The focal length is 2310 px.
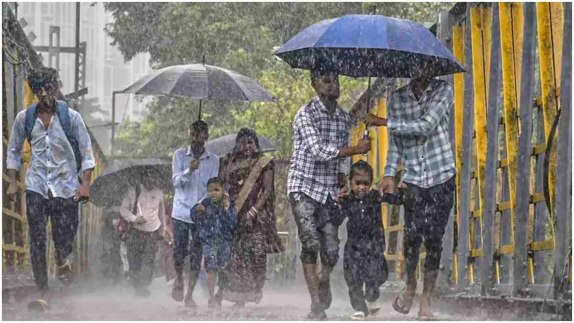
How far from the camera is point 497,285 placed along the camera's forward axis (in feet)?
54.6

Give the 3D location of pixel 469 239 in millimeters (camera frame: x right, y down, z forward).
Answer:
(1449, 621, 18266)

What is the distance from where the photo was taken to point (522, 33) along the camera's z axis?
16381 mm

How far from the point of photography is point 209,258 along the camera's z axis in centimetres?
1925

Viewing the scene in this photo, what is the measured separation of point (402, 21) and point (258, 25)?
36.4 metres

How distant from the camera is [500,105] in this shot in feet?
56.7

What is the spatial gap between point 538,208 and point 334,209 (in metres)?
1.36

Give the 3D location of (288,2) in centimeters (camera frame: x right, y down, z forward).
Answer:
(4, -346, 5014)

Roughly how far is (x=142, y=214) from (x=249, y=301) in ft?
20.3

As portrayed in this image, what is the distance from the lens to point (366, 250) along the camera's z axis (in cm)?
1593

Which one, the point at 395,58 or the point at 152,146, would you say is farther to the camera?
the point at 152,146

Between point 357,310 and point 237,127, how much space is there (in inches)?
1211

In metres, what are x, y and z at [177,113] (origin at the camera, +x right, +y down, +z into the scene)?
(-2.47, -1.09, 52.16)

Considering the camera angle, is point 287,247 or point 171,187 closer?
point 171,187

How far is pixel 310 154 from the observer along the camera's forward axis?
1531 centimetres

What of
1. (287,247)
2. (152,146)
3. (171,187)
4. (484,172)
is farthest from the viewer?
(152,146)

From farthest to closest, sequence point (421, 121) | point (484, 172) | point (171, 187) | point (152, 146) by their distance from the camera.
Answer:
point (152, 146)
point (171, 187)
point (484, 172)
point (421, 121)

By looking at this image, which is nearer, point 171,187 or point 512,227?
point 512,227

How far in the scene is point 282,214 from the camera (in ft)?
166

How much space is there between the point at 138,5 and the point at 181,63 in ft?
20.8

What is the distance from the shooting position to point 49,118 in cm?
1634

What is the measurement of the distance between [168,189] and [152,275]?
5841 millimetres

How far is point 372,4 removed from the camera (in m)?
41.2
